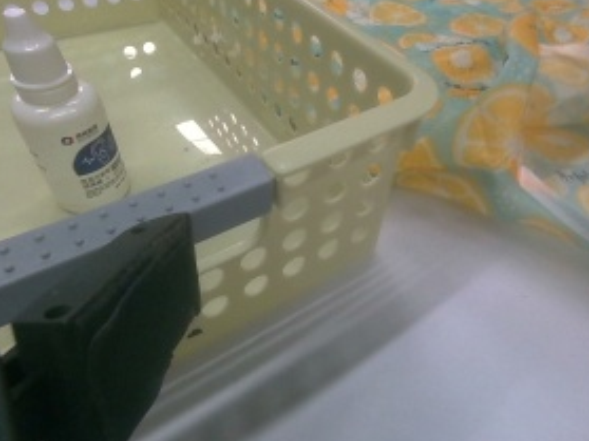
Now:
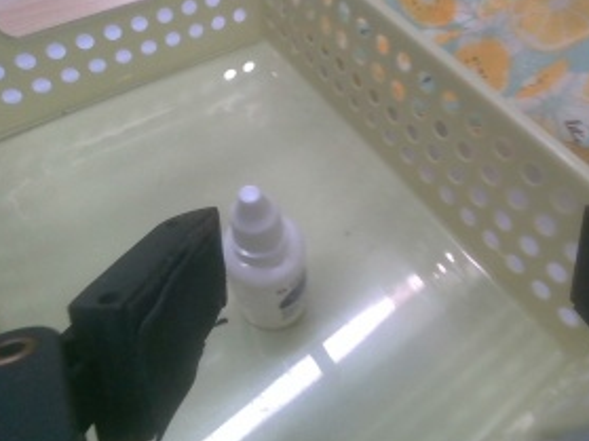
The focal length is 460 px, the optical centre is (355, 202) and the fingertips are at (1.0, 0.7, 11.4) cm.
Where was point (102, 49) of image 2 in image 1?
out of view
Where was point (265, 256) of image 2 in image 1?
[39, 88]
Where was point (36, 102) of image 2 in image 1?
out of view
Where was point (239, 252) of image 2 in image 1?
[15, 83]
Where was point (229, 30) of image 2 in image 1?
[125, 5]
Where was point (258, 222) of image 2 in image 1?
[27, 42]
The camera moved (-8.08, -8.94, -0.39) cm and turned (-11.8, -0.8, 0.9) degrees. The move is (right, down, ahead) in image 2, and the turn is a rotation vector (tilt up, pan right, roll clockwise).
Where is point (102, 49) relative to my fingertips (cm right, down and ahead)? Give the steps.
In image 1: out of view, so can't triangulate
Depth ≈ 25.5 cm
Right of the camera ≈ -14.2 cm
Down from the camera ≈ -8.6 cm
From the fingertips = (right, down, depth) − fingertips = (-14.2, -8.6, 25.5) − (1.0, 0.7, 11.4) = (-15.2, -9.3, 14.1) cm
Would the fingertips close on that exact spot? no
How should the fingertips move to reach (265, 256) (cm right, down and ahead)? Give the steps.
In image 1: (39, 88)
Lens distortion: small
Corrected for the turn = (39, 88) rotated by (11.8, 0.8, -0.9) degrees = (22, -12)
Parallax in y = -12 − 256 = -268 px
Pixels from centre = -12 − 202 = -214 px
Depth = (focal length × move down − pixels from centre × move ahead) / parallax = (460 × (-8.94) − (-214) × (-0.39)) / (-268) = (-4112.4 − 83.46) / (-268) = -4195.86 / (-268) = 15.7 cm
Right of the camera = (x − centre x) × depth / focal length = (265 − 355) × 15.7 / 460 = -3.1 cm
Down from the camera = (y − centre y) × depth / focal length = (256 − 202) × 15.7 / 460 = 1.8 cm
From the fingertips = (right, down, depth) − fingertips = (-3.1, 1.8, 15.7) − (1.0, 0.7, 11.4) = (-4.1, 1.1, 4.3) cm
Would the fingertips close on that exact spot? no
